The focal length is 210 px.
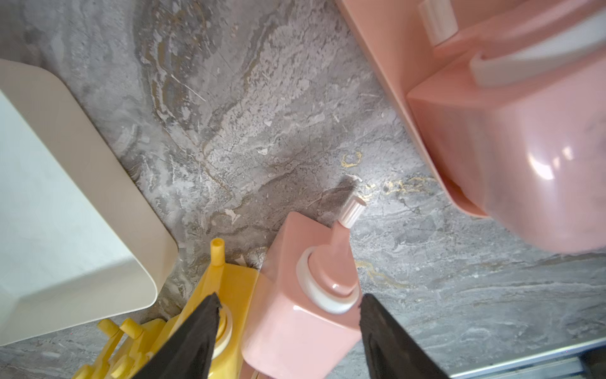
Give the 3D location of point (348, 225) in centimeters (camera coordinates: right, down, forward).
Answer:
(4.0, 2.5, 14.8)

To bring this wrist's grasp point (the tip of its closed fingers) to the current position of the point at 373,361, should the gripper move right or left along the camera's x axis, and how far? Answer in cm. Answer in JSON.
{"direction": "right", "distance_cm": 3.2}

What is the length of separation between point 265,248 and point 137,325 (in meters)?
0.156

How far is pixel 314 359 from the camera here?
0.116 metres

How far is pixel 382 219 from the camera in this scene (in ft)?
0.547

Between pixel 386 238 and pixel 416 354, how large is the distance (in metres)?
0.119

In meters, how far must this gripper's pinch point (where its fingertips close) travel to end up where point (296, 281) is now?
0.018

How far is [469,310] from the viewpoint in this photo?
0.193 meters

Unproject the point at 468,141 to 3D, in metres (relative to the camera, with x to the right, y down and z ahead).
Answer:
(0.069, -0.016, 0.081)

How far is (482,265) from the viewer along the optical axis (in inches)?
6.82

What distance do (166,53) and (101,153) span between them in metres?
0.086

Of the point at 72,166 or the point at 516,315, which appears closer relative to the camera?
the point at 72,166

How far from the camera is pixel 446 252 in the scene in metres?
0.172

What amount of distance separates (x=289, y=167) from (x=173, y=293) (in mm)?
186

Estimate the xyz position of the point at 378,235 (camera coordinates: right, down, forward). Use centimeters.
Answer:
(7.2, 3.7, 17.3)

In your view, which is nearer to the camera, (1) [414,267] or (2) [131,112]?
(2) [131,112]

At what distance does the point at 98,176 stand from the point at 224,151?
88mm

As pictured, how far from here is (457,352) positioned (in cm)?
21.6

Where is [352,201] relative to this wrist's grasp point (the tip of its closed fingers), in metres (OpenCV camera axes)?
(0.043, -0.041, 0.057)

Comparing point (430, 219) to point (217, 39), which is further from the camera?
point (430, 219)

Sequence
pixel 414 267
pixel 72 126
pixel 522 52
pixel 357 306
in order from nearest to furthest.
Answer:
pixel 522 52 → pixel 357 306 → pixel 72 126 → pixel 414 267

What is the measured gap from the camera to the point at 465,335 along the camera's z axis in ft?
0.673

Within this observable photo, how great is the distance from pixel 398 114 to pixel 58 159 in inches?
8.28

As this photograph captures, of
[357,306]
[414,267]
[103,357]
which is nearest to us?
[357,306]

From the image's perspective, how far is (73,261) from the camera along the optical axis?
8.58 inches

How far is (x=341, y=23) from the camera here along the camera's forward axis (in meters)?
0.122

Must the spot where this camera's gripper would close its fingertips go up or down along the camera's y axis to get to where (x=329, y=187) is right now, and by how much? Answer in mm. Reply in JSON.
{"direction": "up", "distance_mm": 50}
